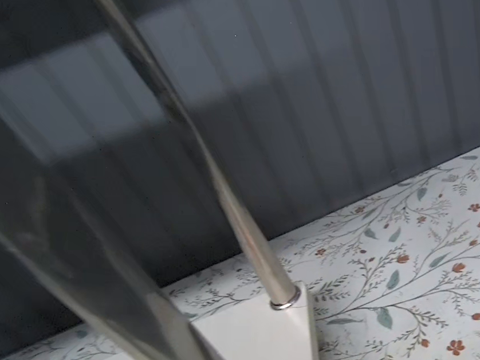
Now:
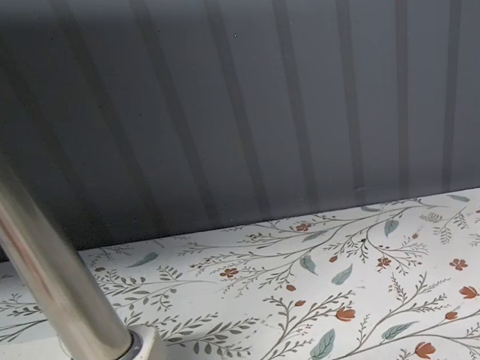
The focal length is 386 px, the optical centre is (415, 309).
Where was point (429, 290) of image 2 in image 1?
[456, 230]
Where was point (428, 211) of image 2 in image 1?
[447, 174]
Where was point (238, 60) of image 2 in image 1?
[294, 104]
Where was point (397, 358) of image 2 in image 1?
[441, 276]
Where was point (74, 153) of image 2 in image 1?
[205, 198]
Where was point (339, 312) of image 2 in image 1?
[398, 259]
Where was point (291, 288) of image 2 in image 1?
[363, 251]
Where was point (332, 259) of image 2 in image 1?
[385, 226]
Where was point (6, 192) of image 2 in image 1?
[243, 220]
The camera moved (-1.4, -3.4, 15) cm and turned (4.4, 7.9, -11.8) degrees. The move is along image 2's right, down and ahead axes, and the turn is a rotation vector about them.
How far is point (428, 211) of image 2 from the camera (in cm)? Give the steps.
Same point in image 1: (447, 174)
Lens distortion: small, but non-square pixels can throw off triangulation
Estimated depth ~ 43.7 cm
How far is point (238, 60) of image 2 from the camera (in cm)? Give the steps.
Same point in image 1: (294, 104)
Lens distortion: small, but non-square pixels can throw off triangulation
Estimated depth ~ 36.1 cm
